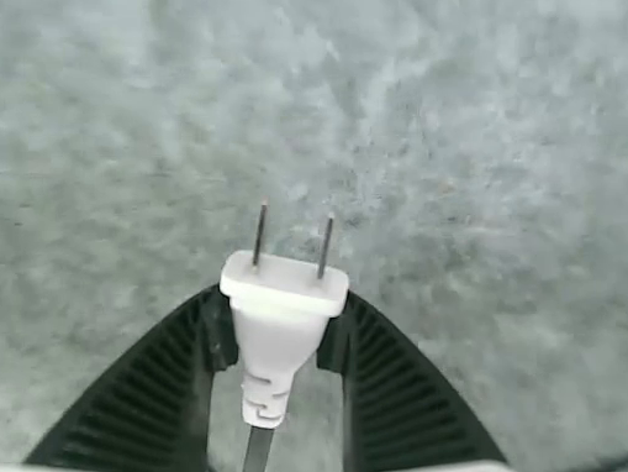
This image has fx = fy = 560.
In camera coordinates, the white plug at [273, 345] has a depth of 12.5 cm.
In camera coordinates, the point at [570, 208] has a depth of 17.9 cm.
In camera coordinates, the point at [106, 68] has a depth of 15.5 cm.
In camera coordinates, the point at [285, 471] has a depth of 24.9 cm.
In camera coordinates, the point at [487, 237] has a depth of 18.6 cm.
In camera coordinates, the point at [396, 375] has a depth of 10.3 cm.
